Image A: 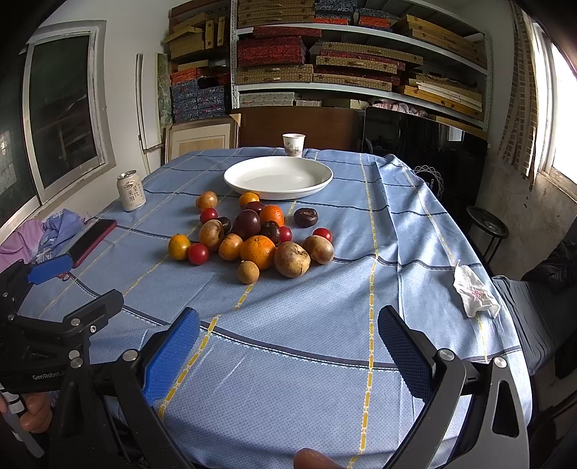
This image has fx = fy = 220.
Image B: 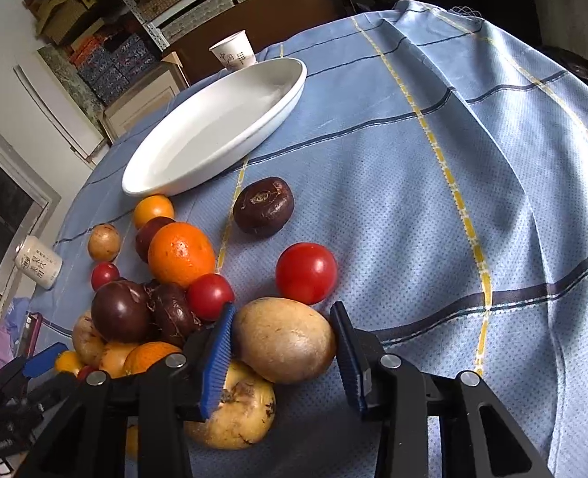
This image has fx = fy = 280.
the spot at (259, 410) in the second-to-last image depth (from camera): 5.8 in
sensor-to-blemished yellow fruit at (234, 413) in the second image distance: 3.6 in
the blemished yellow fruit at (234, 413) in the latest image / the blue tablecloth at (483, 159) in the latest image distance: 7.4 in
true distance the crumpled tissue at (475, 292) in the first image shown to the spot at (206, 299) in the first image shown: 14.4 in
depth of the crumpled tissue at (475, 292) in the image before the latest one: 9.1 in
